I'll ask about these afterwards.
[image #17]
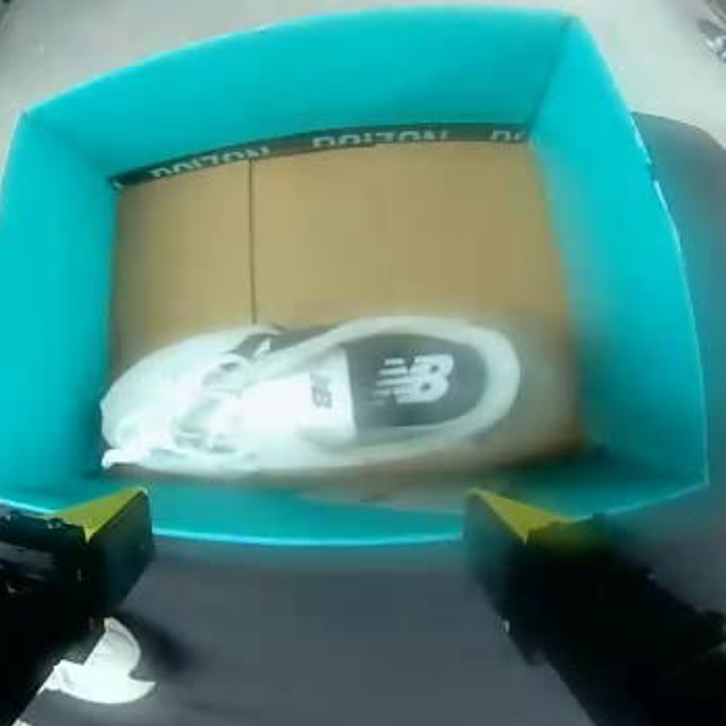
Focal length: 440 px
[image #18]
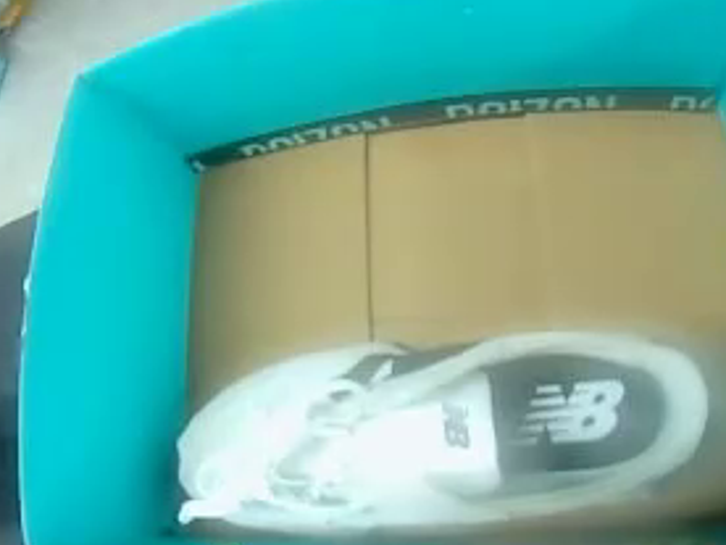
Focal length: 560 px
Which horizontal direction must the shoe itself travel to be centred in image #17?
right
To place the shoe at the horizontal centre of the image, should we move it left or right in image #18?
left
